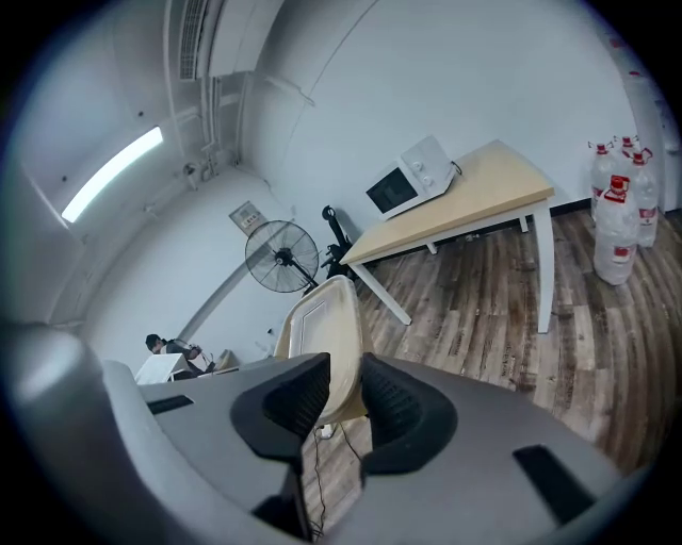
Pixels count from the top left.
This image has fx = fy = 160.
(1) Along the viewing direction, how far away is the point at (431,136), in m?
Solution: Around 0.650 meters.
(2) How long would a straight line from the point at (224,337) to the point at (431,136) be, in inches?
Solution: Looks like 139.6 inches.
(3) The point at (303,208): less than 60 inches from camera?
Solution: no
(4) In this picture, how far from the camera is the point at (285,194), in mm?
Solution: I'd estimate 2833 millimeters.
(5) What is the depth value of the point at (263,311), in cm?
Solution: About 277.1 centimeters.
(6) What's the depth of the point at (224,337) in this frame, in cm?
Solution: Roughly 234.1 centimeters from the viewpoint.
